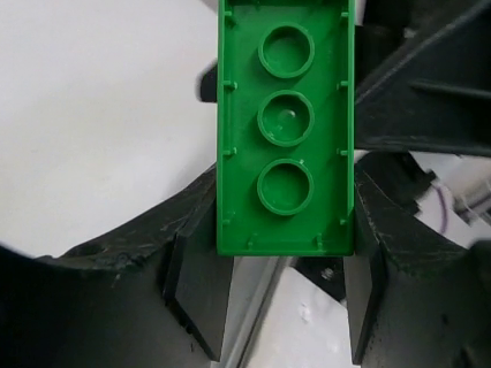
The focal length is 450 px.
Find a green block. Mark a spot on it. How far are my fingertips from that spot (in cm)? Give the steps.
Where the fingertips would meet: pixel (289, 172), depth: about 14.9 cm
Green block: pixel (286, 31), depth: about 11.2 cm
Ahead = object depth - fingertip depth = 11.2 - 14.9 = -3.7 cm
Right of the fingertips: about 0.1 cm
Down from the fingertips: about -3.9 cm
Straight-line distance = sqrt(ahead^2 + right^2 + down^2) = sqrt((-3.7)^2 + 0.1^2 + (-3.9)^2) = 5.4 cm
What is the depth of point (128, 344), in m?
0.062
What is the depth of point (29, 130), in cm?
40.8
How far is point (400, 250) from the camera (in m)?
0.076
